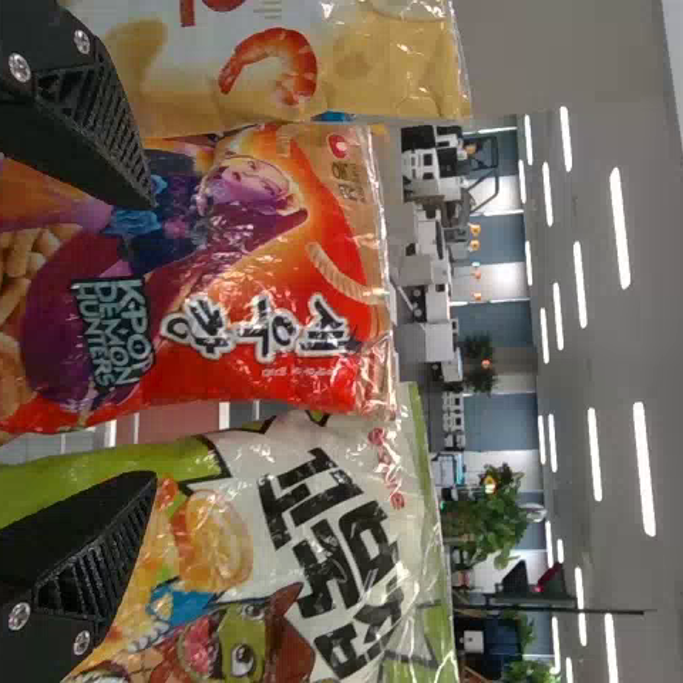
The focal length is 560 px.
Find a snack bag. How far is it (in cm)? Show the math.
Pixel: (242, 290)
Edge pixels: (151, 141), (180, 401)
Size in pixels = √((180 - 151)² + (401 - 141)²) = 262 px
True size ≈ 12.7 cm
Distance = focal length × true size / size in pixels = 560 × 12.7 / 262 = 27.1 cm
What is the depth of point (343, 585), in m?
0.272
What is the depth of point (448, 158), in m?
8.181
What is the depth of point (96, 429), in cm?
32.7
